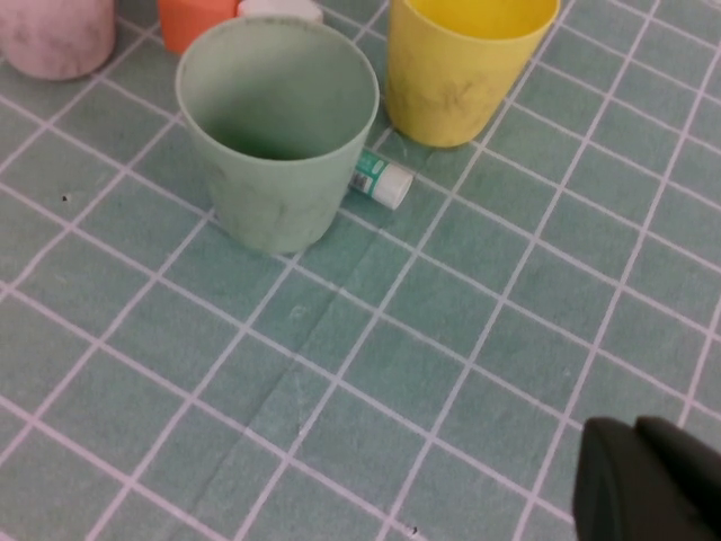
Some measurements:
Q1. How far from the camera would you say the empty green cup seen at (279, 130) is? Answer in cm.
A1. 33.9 centimeters.

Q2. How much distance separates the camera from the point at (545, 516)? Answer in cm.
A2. 28.9 centimeters.

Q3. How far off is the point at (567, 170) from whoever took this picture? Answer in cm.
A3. 37.5 centimeters.

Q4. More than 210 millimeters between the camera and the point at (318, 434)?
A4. Yes.

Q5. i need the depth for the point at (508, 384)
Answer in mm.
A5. 312 millimeters.

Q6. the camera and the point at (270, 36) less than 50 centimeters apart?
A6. Yes.

